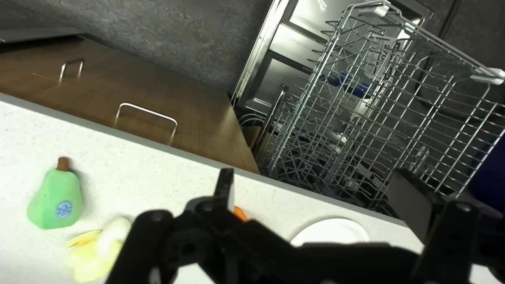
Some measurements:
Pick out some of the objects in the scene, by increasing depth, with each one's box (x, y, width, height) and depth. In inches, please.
1. green pear plush toy: [27, 157, 55, 72], 15.7 in
2. yellow banana plush toy: [65, 218, 66, 64], 17.3 in
3. white plate: [291, 218, 78, 29], 22.2 in
4. wooden cabinet: [0, 38, 258, 135], 25.6 in

